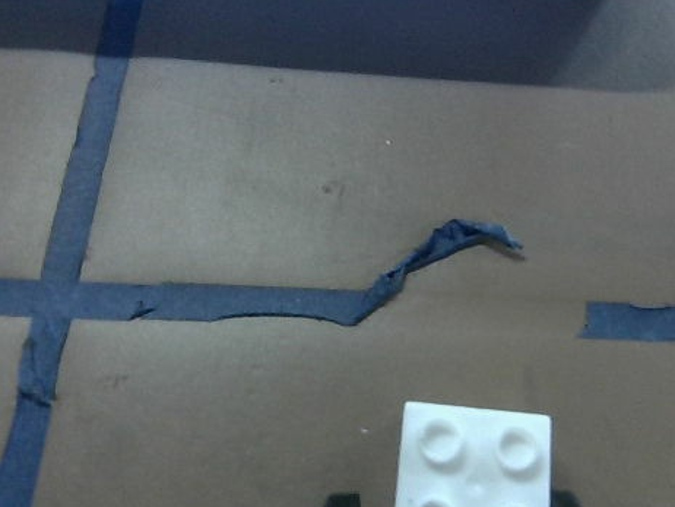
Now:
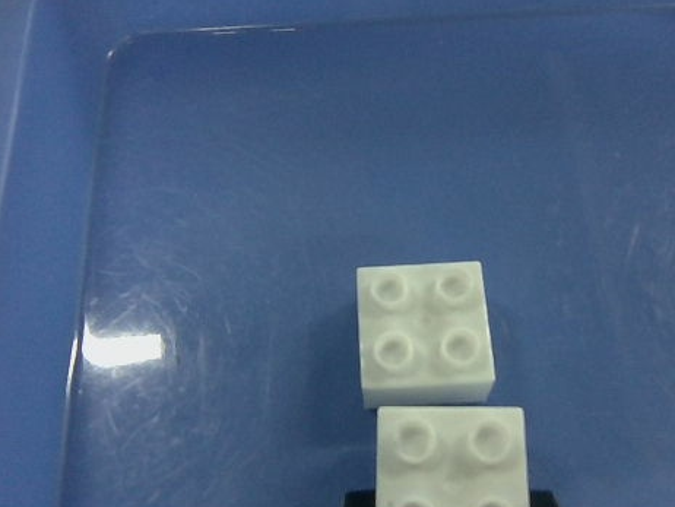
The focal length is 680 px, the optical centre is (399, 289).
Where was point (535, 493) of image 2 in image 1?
on the gripper
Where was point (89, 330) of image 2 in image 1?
out of view
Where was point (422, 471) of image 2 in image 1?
moved
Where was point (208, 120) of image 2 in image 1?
out of view
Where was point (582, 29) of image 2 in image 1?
out of view
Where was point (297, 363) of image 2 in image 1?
out of view
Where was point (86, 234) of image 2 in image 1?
out of view
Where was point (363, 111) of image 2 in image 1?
out of view
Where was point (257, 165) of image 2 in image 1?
out of view
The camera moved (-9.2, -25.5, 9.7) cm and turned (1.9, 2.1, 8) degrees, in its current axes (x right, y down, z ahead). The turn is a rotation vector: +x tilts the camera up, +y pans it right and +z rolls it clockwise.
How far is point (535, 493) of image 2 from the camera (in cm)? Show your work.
Same point in image 1: it moves with the camera, so can't triangulate
Estimated depth ≈ 15.4 cm
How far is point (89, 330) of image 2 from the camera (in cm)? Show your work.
Same point in image 1: out of view, so can't triangulate
Estimated depth ≈ 18.7 cm
